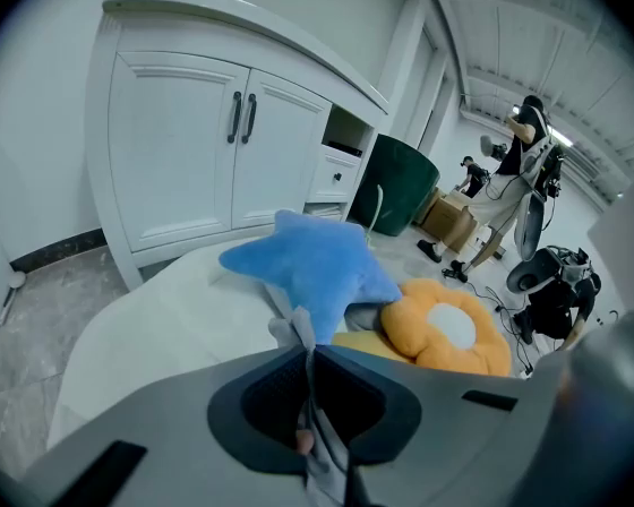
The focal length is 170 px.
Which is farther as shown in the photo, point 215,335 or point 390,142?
point 390,142

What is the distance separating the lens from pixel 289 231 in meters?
0.318

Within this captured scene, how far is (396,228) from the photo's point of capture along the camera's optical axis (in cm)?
137.8

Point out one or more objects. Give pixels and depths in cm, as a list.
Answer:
- blue star plush (314, 264): 28.1 cm
- white cabinet (204, 153): 32.1 cm

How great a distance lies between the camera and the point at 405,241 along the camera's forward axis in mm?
1456

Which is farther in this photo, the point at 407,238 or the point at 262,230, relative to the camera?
the point at 407,238

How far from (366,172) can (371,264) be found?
107.9cm

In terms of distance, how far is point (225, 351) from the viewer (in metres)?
0.230

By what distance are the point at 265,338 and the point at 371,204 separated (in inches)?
50.30

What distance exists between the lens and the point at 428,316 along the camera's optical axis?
311 millimetres

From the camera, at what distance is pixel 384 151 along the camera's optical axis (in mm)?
973

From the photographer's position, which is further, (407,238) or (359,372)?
(407,238)

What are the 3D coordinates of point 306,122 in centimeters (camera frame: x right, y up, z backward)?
(-3.0, 39.5, -44.6)

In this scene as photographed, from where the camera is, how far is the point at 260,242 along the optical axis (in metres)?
0.305

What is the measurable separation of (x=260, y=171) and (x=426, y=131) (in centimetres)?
350.1

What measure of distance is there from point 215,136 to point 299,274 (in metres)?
0.369

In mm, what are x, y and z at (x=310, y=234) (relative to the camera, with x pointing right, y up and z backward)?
(-11, 34, -308)

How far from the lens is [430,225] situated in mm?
1928
